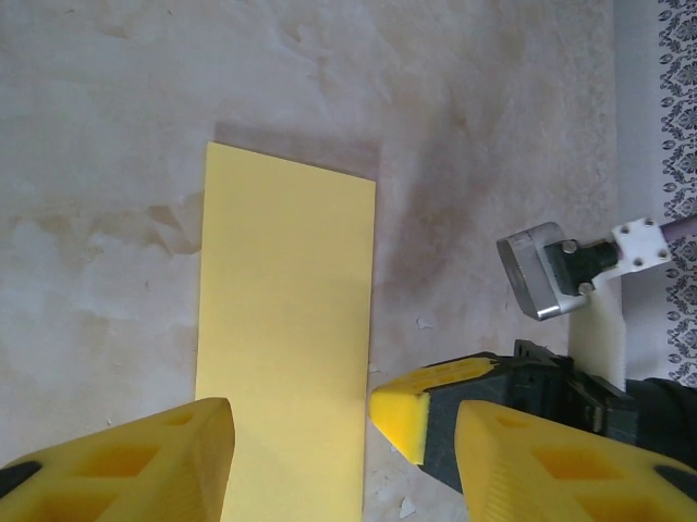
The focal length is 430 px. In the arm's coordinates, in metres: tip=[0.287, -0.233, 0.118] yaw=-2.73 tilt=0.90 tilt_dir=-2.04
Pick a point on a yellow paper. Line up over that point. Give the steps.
Yellow paper: at (286, 255)
Where the gripper would land: (159, 363)
Gap right in the image ≈ 0.058 m
Gap up in the image ≈ 0.046 m
Image right, in the arm's axes = (cos(yaw), sin(yaw)) = (cos(-2.73), sin(-2.73)) = (-0.916, -0.400)
Image up, in the arm's axes = (-sin(yaw), cos(yaw)) = (0.400, -0.916)
Move = gap right · image right + gap up · image up = 0.058 · (-0.916, -0.400) + 0.046 · (0.400, -0.916) = (-0.035, -0.065) m
New position = tip + move = (0.287, -0.233) + (-0.035, -0.065) = (0.252, -0.298) m
Distance to move = √((-0.035)² + (-0.065)²) = 0.074 m
Lined up before moving (within 0.02 m)? 0.074 ≥ 0.02, so no
